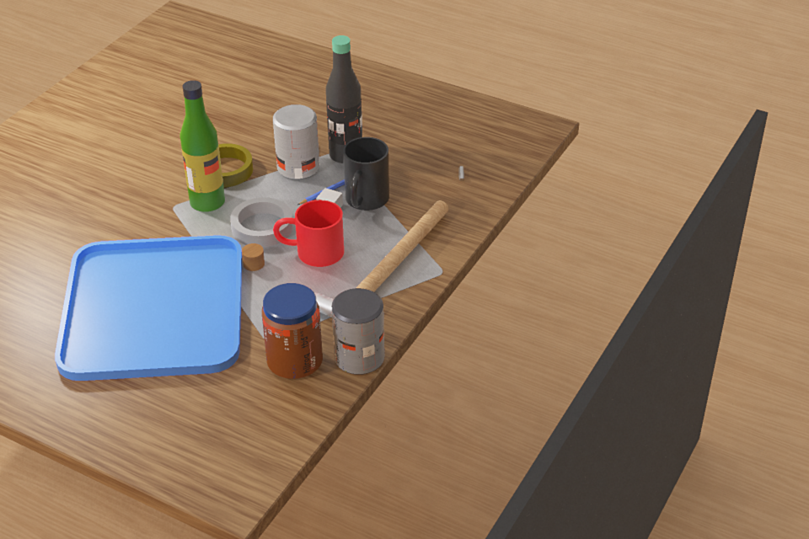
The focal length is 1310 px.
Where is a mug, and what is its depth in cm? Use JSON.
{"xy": [366, 173], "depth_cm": 215.1}
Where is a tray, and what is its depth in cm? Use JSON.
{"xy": [152, 308], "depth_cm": 201.9}
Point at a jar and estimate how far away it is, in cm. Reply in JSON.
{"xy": [291, 330], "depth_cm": 183.8}
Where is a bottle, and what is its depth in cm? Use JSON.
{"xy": [342, 100], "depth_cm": 221.5}
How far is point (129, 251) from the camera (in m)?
2.122
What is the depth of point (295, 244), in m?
2.108
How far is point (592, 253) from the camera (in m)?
3.185
